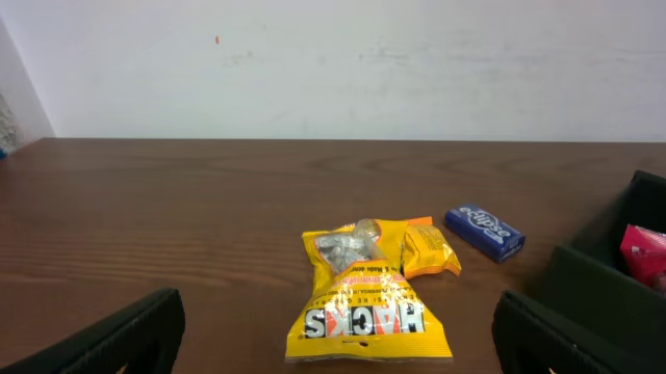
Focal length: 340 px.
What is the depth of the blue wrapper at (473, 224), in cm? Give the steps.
True size ~ 7.8 cm
Opposite edges: (451, 209), (515, 252)
Size in pixels = sqrt((515 - 451)**2 + (252 - 209)**2) = 77 px
Distance from the camera = focal length * true size / size in pixels = 340 * 7.8 / 77 = 34.4 cm
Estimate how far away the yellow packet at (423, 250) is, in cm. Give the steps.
True size ~ 4.6 cm
Opposite edges: (403, 252), (451, 248)
Size in pixels = sqrt((451 - 403)**2 + (252 - 248)**2) = 48 px
Distance from the camera = focal length * true size / size in pixels = 340 * 4.6 / 48 = 32.6 cm
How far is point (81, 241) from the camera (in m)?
0.37
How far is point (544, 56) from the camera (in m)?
0.54
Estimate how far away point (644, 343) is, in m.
0.22
